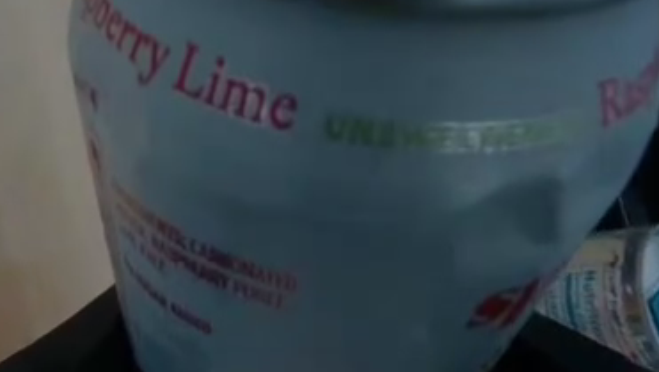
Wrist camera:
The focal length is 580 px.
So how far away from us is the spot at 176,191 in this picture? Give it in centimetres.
~5.7 cm
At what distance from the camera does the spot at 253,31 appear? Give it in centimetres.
~5.2 cm
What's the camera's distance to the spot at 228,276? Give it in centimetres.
~6.0 cm
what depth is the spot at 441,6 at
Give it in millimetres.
~51 mm
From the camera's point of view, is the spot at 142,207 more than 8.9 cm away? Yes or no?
no
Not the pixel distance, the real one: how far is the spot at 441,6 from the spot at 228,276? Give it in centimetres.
~3.3 cm
